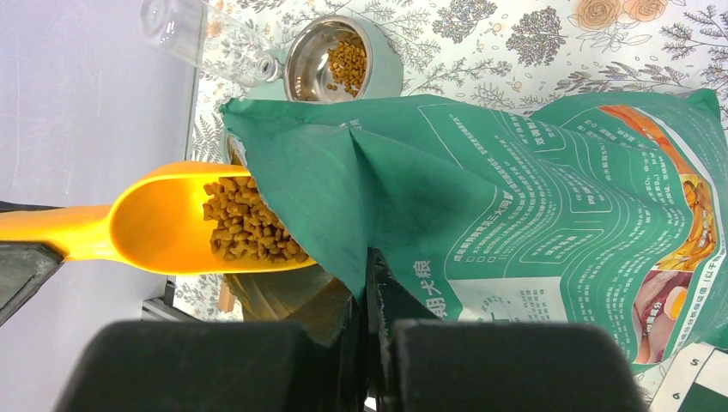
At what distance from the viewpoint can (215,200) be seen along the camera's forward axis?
196 millimetres

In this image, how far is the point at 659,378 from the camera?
0.356 meters

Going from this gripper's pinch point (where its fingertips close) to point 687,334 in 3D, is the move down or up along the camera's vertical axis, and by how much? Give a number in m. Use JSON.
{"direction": "down", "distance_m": 0.059}

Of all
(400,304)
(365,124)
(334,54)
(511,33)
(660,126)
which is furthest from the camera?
(334,54)

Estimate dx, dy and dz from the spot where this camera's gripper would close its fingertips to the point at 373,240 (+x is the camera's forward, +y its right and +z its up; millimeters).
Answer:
(-3, 3, 6)

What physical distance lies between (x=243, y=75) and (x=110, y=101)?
0.311 m

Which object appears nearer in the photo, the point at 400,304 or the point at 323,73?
the point at 400,304

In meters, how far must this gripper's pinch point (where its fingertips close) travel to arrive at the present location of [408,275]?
0.021

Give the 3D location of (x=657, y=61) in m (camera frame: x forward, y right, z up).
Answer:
(0.354, 0.279, 0.144)

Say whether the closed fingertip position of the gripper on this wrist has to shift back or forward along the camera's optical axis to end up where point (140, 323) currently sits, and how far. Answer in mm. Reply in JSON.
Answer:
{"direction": "back", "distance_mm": 115}

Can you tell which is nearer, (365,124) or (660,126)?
(365,124)

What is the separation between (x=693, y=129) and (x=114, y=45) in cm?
77.2

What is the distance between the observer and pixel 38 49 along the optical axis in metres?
0.532

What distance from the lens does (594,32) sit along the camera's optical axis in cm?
37.7

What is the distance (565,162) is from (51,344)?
81.4 centimetres

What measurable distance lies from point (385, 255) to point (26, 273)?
0.169 meters

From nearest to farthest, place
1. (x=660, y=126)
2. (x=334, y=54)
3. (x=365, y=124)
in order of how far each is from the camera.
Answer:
(x=365, y=124) < (x=660, y=126) < (x=334, y=54)

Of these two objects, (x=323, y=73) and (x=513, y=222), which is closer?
(x=513, y=222)

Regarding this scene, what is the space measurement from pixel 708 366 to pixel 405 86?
0.426 m

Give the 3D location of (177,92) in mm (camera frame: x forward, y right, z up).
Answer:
(714, -369, 229)

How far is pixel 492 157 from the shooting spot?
0.165 metres

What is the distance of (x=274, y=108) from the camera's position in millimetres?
158

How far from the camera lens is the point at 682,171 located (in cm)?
20.4

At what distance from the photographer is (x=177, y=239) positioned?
201 mm

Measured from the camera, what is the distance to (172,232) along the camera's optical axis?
0.199 m

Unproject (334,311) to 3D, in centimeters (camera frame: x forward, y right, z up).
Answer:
(8.4, -0.7, -2.3)
